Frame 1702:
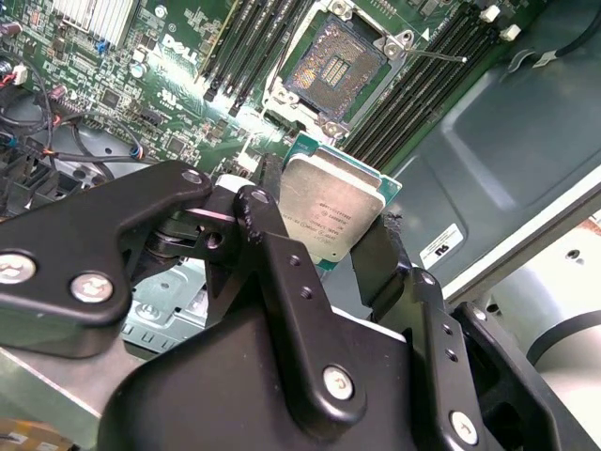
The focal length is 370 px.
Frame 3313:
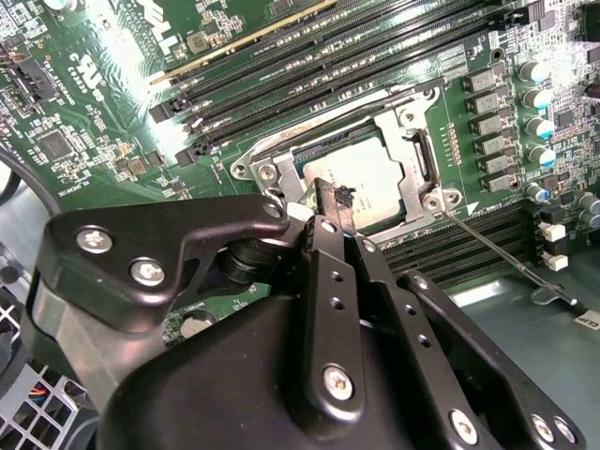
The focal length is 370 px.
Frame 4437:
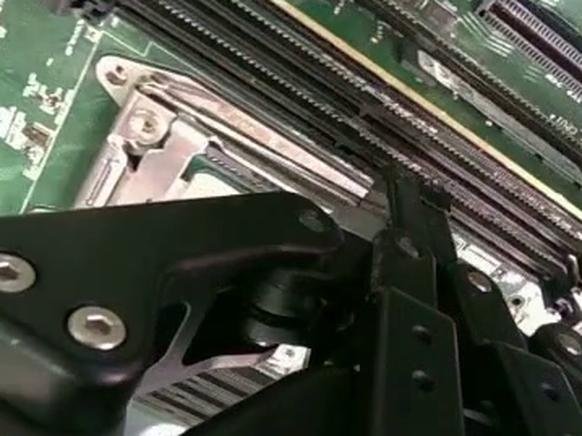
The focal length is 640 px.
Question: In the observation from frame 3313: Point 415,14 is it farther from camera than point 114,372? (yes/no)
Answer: yes

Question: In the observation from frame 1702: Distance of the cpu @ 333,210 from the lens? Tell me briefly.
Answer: Roughly 15 centimeters from the viewpoint.

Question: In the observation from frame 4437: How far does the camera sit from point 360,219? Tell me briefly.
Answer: About 13 centimeters from the camera.

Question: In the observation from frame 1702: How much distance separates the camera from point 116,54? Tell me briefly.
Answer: The camera is 27 centimeters from point 116,54.

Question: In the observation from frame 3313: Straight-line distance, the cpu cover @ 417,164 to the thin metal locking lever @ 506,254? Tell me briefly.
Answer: Around 6 centimeters.

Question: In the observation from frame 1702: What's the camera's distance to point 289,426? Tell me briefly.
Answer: 6 centimeters from the camera.

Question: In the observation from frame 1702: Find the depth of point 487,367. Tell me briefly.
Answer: Roughly 10 centimeters from the viewpoint.

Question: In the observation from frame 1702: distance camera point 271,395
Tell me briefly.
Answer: Somewhere near 6 centimeters.

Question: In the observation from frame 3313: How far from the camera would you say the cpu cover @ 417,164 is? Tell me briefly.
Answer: Maybe 18 centimeters.

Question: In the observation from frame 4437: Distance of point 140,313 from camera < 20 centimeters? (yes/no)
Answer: yes

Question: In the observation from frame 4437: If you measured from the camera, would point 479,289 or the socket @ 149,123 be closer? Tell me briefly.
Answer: That would be point 479,289.

